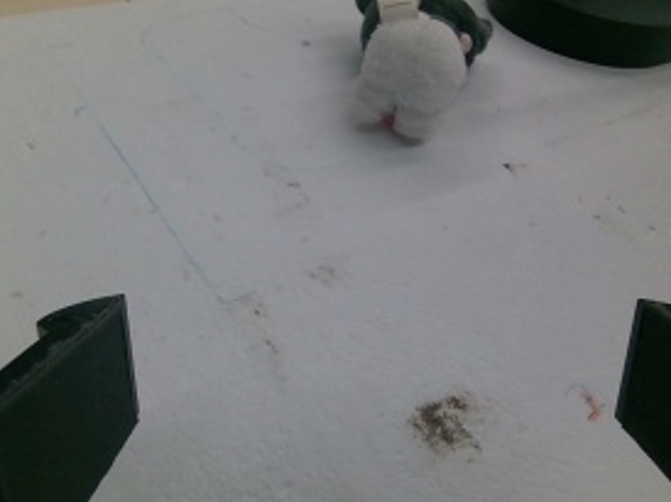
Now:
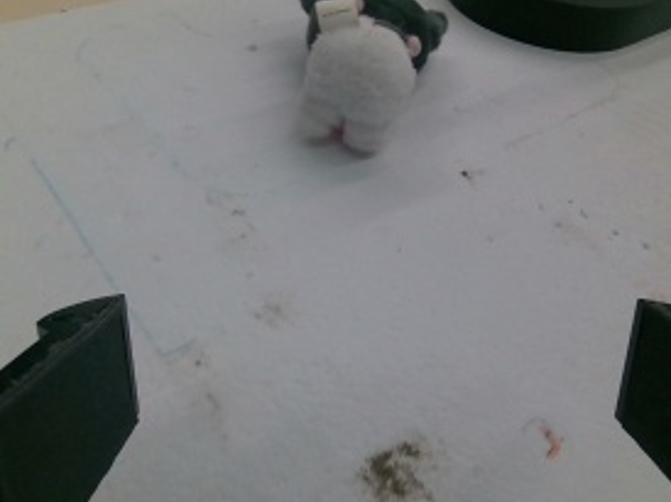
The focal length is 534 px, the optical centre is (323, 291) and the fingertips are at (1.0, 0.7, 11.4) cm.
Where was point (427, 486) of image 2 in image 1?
[474, 436]
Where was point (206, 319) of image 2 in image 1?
[265, 275]
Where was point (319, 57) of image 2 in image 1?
[378, 45]
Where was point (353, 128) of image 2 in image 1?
[405, 115]
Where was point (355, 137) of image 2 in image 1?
[405, 125]
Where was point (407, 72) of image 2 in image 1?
[460, 64]
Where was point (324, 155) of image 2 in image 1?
[374, 140]
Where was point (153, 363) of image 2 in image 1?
[214, 310]
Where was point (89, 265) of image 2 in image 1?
[154, 220]
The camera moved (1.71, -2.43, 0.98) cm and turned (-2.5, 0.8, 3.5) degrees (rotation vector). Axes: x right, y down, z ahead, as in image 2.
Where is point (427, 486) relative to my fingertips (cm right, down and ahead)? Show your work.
Match in image 1: (474, 436)
Lens distortion: small
Corrected for the turn = (474, 436) rotated by (2.5, -0.8, -3.5) degrees = (472, 402)
Shift in y = 402 - 486 = -84 px
Pixels from centre = 402 - 291 = 111 px
Depth = (focal length * move down - pixels from centre * move ahead) / shift = (534 * (-2.43) - 111 * 0.98) / (-84) = (-1297.62 - 108.78) / (-84) = -1406.4 / (-84) = 16.7 cm
Right of the camera = (x - centre x) * depth / focal length = (427 - 323) * 16.7 / 534 = 3.3 cm
Down from the camera = (y - centre y) * depth / focal length = (486 - 291) * 16.7 / 534 = 6.1 cm
From the fingertips = (right, down, depth) - fingertips = (3.3, 6.1, 16.7) - (1.0, 0.7, 11.4) = (2.3, 5.4, 5.3) cm
Between the fingers? no
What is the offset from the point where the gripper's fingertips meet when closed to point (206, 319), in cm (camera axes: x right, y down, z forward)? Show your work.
Match in image 1: (265, 275)
Lens distortion: small
Corrected for the turn = (265, 275) rotated by (2.5, -0.8, -3.5) degrees = (256, 255)
Shift in y = 255 - 319 = -64 px
Pixels from centre = 255 - 291 = -36 px
Depth = (focal length * move down - pixels from centre * move ahead) / shift = (534 * (-2.43) - (-36) * 0.98) / (-64) = (-1297.62 - (-35.28)) / (-64) = -1262.34 / (-64) = 19.7 cm
Right of the camera = (x - centre x) * depth / focal length = (206 - 323) * 19.7 / 534 = -4.3 cm
Down from the camera = (y - centre y) * depth / focal length = (319 - 291) * 19.7 / 534 = 1.0 cm
From the fingertips = (right, down, depth) - fingertips = (-4.3, 1.0, 19.7) - (1.0, 0.7, 11.4) = (-5.3, 0.3, 8.3) cm
Between the fingers? no
